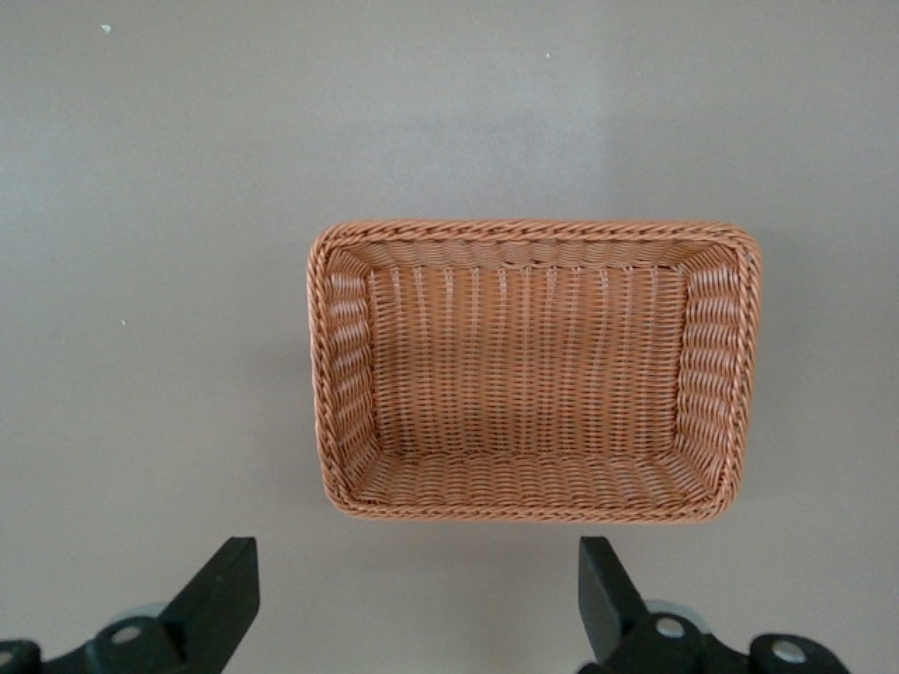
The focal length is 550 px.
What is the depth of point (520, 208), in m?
0.462
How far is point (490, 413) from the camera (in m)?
0.490
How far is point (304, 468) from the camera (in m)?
0.512
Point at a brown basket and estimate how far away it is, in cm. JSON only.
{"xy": [339, 364], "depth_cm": 43.8}
